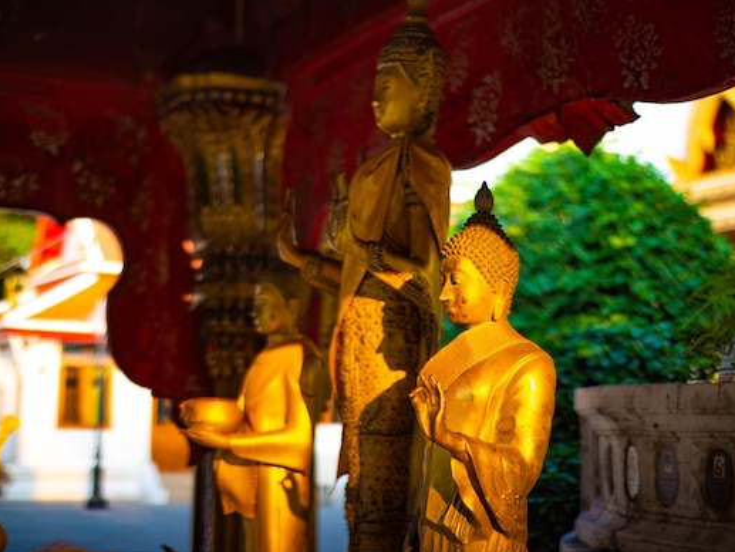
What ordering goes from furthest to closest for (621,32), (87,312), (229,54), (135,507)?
1. (87,312)
2. (135,507)
3. (229,54)
4. (621,32)

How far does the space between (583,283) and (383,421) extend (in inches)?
137

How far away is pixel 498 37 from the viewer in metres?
4.47

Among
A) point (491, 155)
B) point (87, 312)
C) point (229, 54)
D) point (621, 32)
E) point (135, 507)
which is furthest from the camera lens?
point (87, 312)

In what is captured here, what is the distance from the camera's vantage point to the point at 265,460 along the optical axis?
4.05 meters

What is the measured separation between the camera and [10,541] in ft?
20.2

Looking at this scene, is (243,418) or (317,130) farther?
(317,130)

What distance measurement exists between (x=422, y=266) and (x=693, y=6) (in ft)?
3.34

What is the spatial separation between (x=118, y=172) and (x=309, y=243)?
1.01m

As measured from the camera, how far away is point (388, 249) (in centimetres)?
356

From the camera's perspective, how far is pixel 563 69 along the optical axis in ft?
13.3

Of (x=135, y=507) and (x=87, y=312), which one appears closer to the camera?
(x=135, y=507)

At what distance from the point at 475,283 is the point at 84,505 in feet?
26.5

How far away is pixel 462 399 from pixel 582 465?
184 cm

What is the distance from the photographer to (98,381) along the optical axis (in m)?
13.6

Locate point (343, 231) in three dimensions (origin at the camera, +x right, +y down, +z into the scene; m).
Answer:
(-0.07, -0.13, 3.67)

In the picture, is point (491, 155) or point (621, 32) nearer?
point (621, 32)

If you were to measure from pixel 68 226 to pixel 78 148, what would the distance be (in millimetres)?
8201

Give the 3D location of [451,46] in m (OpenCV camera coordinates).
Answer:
(0.31, -0.85, 4.73)

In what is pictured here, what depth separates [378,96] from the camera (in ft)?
12.3

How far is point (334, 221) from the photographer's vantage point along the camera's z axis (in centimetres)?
373

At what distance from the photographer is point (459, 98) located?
4671 millimetres

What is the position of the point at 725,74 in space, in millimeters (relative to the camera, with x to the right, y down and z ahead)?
(938, -527, 3350)
